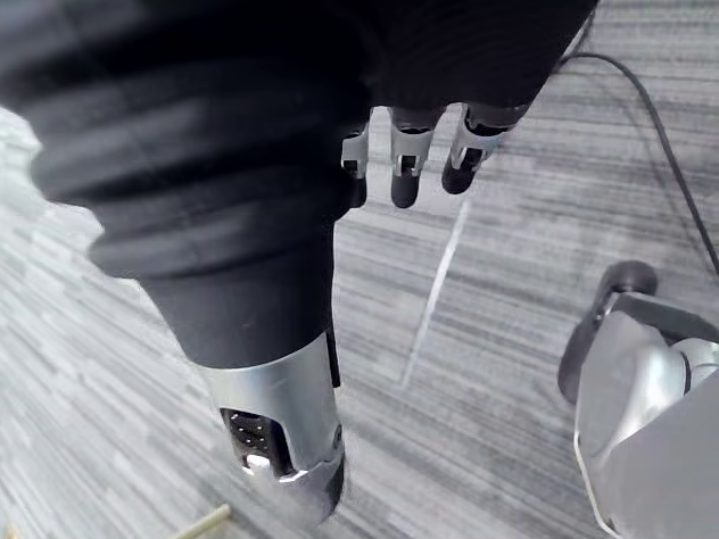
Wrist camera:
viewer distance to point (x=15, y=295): 1224mm.
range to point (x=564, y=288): 484mm.
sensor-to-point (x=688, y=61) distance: 449mm.
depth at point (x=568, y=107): 506mm.
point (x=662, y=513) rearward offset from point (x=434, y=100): 36mm.
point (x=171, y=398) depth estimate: 810mm.
